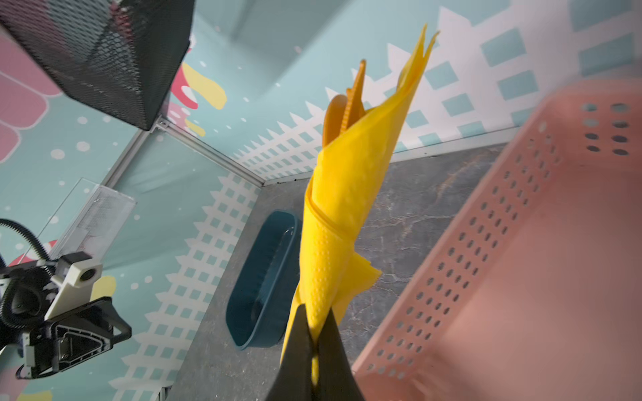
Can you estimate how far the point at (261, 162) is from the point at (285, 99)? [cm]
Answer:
38.1 centimetres
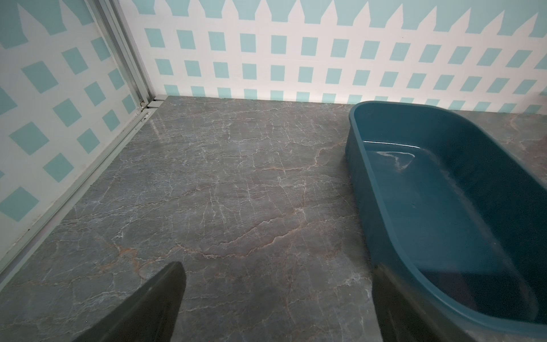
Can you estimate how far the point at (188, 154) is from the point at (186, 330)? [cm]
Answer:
20.1 centimetres
